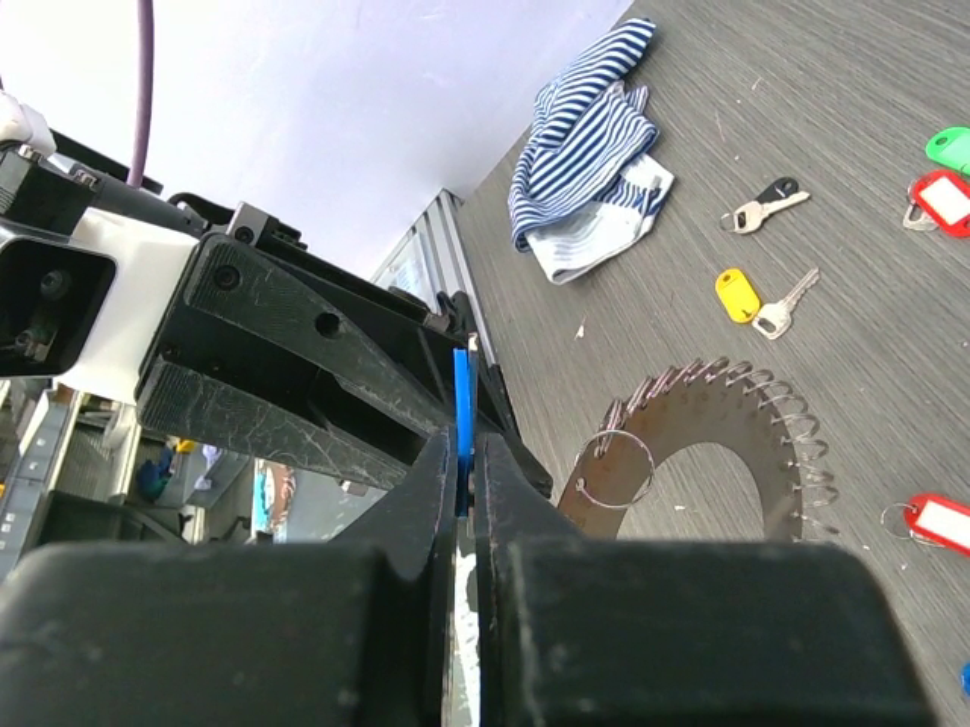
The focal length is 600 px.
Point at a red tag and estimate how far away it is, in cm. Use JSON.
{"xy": [937, 518], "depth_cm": 29.4}
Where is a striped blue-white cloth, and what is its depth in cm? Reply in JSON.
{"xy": [587, 196], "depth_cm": 55.5}
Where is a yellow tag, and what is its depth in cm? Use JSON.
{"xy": [738, 299], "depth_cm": 42.2}
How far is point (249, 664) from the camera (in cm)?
3.0
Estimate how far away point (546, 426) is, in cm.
53.5
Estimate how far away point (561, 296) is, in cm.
57.7
